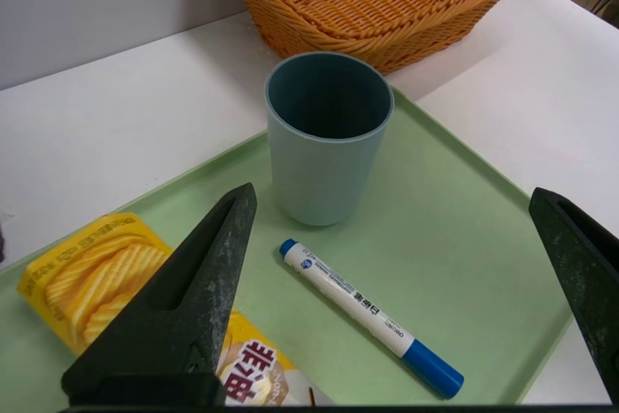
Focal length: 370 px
What's the length of the vector from the blue cap seen at (433, 370) to the blue cup seen at (329, 92) in cm? Round it. Reply in plain English. The blue cap seen at (433, 370) and the blue cup seen at (329, 92) sit about 19cm from each other.
What would a ruler say the blue cap seen at (433, 370) is, lengthwise in cm? Round it. Reply in plain English. The true length of the blue cap seen at (433, 370), not its pixel size, is 4cm.
How broad is the blue cap seen at (433, 370) in cm? Round it. Reply in plain English. Side to side, the width of the blue cap seen at (433, 370) is about 2cm.
